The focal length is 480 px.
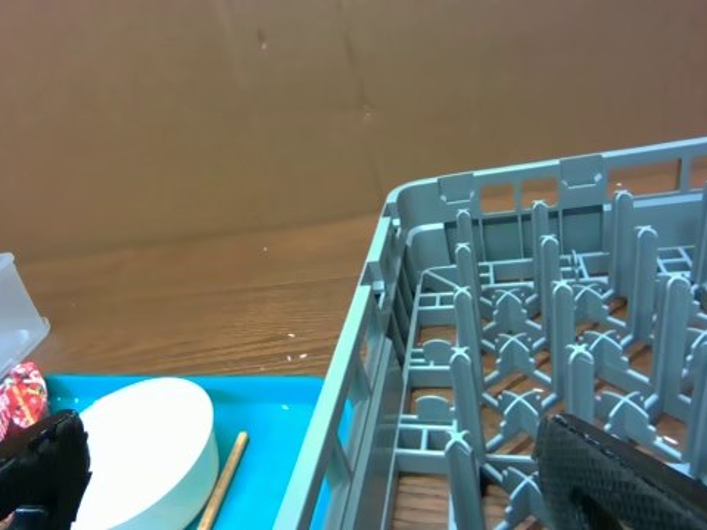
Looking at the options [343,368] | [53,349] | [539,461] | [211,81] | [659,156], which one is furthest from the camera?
[211,81]

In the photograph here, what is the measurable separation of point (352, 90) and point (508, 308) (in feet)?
1.10

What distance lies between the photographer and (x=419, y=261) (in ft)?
1.44

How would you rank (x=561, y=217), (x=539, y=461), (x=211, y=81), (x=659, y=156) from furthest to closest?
(x=211, y=81) > (x=561, y=217) > (x=659, y=156) > (x=539, y=461)

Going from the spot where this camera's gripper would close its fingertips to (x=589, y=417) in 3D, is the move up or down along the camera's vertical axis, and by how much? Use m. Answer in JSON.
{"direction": "down", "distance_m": 0.037}

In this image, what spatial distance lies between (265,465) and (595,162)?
0.33 metres

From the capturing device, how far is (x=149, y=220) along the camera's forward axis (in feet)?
2.38

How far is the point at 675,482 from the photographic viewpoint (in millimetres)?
68

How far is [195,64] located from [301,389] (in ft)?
1.48

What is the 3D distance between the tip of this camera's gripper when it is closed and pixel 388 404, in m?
0.20

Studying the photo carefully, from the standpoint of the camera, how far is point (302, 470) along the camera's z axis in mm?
180

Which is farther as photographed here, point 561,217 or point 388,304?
point 561,217

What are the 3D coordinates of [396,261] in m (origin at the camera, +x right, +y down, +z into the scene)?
(0.032, -0.003, 0.372)

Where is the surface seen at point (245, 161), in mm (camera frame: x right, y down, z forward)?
(-149, -142, 641)

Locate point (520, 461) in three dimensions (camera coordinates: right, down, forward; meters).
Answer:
(0.086, 0.102, 0.256)

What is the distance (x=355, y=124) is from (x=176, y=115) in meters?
0.25

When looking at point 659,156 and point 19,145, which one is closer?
point 659,156

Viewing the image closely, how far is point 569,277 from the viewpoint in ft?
1.33

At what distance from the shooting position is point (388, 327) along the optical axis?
32.3 cm

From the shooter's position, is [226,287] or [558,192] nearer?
[558,192]

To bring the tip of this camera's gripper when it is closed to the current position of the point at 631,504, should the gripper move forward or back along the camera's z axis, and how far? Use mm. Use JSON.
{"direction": "back", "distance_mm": 22}

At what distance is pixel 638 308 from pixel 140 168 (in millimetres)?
636

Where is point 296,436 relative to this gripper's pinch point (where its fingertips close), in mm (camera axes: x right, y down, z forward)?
(-31, 84, 233)

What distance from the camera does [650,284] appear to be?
315 mm

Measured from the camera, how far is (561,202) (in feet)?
1.31

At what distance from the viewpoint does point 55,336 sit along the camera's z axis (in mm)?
546

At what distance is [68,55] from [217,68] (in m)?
0.22
